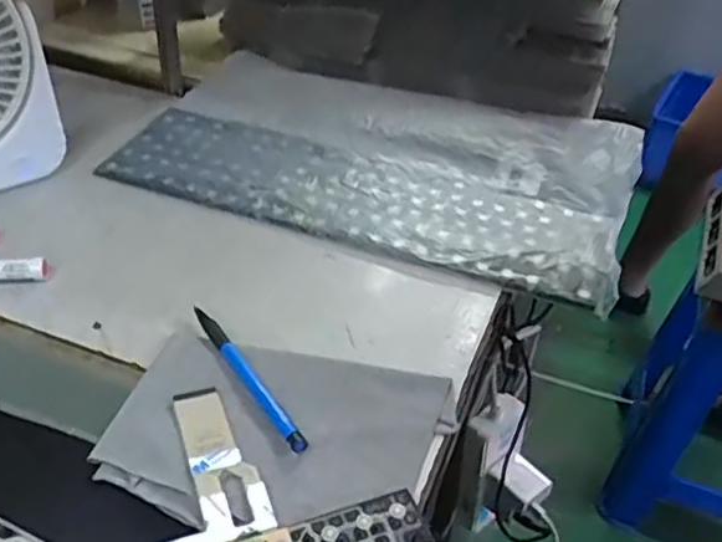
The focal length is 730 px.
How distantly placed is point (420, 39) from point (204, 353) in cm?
60.6

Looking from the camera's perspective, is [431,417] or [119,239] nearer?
[431,417]

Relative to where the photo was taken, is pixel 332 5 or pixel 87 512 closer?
pixel 87 512

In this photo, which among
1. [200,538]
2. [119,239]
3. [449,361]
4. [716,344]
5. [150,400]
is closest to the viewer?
[200,538]

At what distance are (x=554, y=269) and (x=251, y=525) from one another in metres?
0.299

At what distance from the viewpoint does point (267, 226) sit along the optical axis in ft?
1.899

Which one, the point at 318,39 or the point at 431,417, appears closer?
the point at 431,417

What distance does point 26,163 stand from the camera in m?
0.588

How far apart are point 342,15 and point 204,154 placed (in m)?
0.244

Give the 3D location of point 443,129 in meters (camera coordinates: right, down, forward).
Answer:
(0.076, -0.131, 0.677)

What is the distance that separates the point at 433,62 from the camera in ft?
3.092

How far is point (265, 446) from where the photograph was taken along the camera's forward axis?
408 mm

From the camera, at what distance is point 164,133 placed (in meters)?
0.675

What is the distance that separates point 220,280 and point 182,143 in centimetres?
20.3

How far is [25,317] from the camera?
49.8 centimetres

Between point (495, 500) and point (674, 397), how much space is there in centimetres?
67.0

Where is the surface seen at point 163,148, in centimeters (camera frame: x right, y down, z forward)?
(-18.0, -11.2, 65.9)

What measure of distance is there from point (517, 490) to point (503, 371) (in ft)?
0.480

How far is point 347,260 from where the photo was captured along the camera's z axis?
560 mm

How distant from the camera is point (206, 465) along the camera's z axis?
0.393m

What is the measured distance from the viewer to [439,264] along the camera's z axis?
0.555 metres

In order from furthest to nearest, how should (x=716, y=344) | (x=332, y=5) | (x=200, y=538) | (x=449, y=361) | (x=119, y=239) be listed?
(x=716, y=344)
(x=332, y=5)
(x=119, y=239)
(x=449, y=361)
(x=200, y=538)

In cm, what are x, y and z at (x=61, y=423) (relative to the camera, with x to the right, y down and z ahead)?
(-17.5, 8.9, 42.1)
